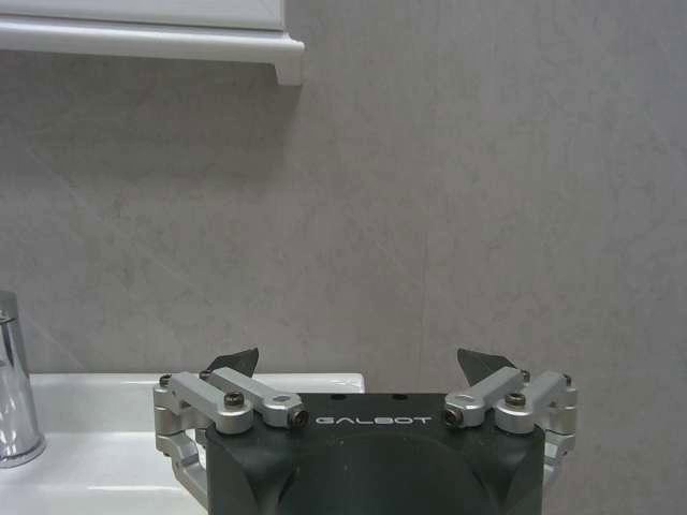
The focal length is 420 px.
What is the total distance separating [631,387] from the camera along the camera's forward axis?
618 mm

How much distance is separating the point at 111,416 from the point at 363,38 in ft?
1.850

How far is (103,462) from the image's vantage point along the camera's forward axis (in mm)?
476

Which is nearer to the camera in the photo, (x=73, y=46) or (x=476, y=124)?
(x=73, y=46)

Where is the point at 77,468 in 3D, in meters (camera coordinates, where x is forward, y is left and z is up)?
(0.465, 0.291, -0.233)

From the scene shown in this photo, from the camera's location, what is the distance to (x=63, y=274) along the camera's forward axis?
20.44 inches

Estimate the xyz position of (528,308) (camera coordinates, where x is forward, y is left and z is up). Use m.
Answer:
(0.584, -0.268, -0.067)

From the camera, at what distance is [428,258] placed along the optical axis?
1.833 feet

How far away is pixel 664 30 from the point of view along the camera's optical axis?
534mm

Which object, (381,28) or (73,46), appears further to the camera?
(381,28)

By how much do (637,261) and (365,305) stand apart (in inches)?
15.41

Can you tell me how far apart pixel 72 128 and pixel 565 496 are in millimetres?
860

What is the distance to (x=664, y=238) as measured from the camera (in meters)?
0.582

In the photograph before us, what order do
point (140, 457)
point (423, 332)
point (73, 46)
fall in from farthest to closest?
point (423, 332)
point (140, 457)
point (73, 46)

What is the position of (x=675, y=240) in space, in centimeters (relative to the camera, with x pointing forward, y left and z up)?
(58.4, -47.8, 2.8)

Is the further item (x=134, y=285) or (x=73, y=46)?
(x=134, y=285)

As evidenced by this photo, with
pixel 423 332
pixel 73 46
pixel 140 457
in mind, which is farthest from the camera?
pixel 423 332

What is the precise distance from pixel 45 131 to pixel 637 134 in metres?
0.749

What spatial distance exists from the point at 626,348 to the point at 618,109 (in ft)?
1.107

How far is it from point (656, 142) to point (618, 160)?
5.7cm

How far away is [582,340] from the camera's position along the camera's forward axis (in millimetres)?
599

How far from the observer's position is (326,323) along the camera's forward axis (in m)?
0.562

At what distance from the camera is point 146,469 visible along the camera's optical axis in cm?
46.9
